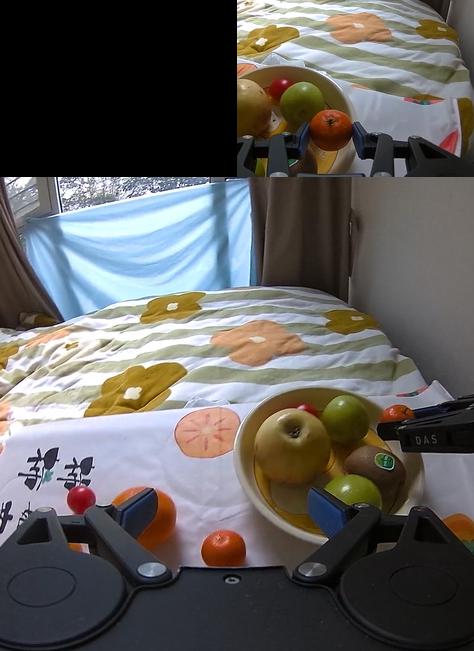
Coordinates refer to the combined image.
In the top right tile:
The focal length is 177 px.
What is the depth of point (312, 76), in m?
0.237
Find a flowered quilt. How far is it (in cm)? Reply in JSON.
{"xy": [351, 17], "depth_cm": 76.8}
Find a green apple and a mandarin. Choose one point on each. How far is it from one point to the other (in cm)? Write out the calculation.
Green apple: pixel (302, 103), depth ~ 18.9 cm
Mandarin: pixel (331, 130), depth ~ 12.5 cm
Offset across the image ~ 3.3 cm
Depth offset = 18.9 - 12.5 = 6.4 cm
Straight-line distance = sqrt(offset across the image**2 + depth offset**2) = sqrt(3.3**2 + 6.4**2) = 7.2 cm
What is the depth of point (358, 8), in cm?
83.3
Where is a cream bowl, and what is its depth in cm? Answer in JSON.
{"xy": [344, 95], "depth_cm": 21.1}
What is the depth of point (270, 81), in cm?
24.9
